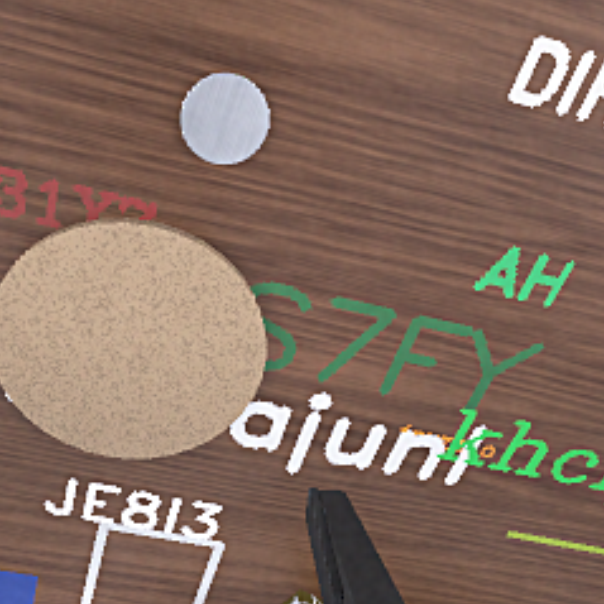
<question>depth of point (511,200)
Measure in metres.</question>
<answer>0.186 m</answer>
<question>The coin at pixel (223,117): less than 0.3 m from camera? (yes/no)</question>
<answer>yes</answer>
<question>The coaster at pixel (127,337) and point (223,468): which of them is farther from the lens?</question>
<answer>point (223,468)</answer>
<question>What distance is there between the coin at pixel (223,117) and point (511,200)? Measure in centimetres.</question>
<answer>8.5 cm</answer>
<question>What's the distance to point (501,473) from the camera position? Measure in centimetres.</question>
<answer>23.7 cm</answer>
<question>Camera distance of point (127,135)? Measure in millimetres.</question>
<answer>160 mm</answer>
